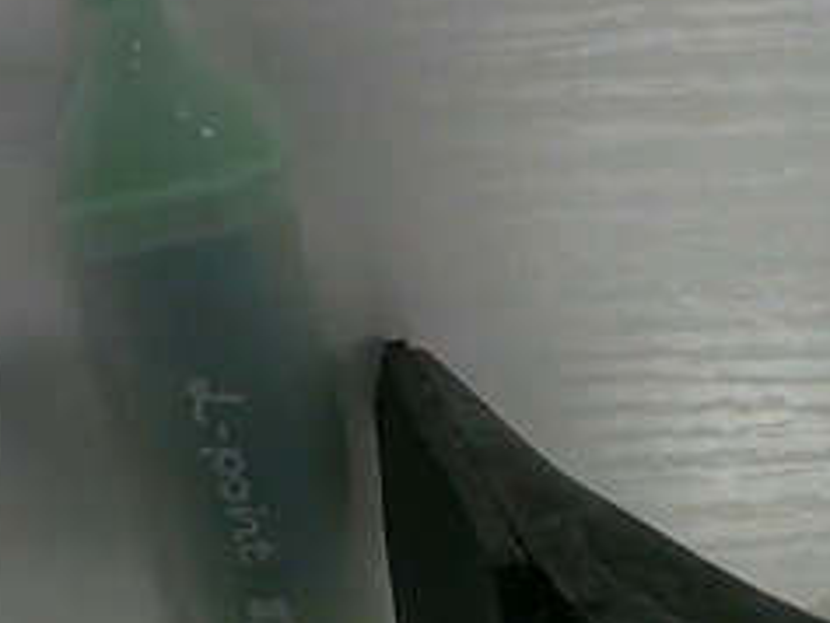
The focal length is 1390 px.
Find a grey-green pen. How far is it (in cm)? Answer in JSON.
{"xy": [208, 369], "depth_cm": 14.5}
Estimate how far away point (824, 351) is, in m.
0.147
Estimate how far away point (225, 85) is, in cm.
14.2
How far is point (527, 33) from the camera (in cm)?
13.9
